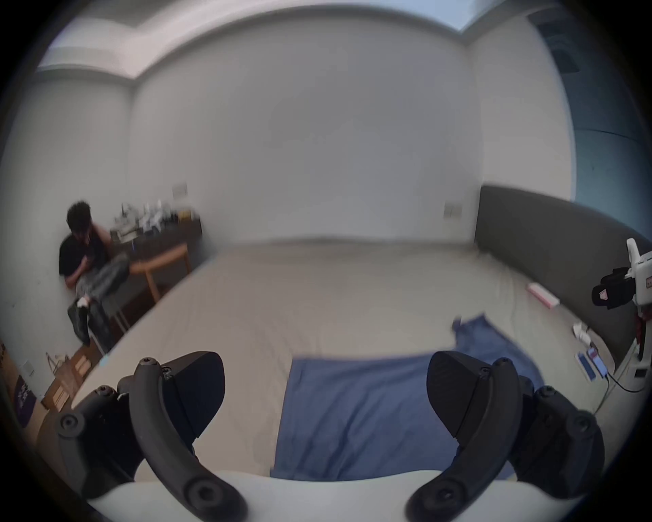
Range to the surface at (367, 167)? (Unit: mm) 1179 mm
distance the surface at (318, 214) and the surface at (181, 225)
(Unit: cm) 101 cm
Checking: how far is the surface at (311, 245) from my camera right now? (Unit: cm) 130 cm
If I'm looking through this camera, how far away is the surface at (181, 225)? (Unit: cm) 112 cm
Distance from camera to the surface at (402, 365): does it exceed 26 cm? yes
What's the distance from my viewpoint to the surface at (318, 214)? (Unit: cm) 132 cm
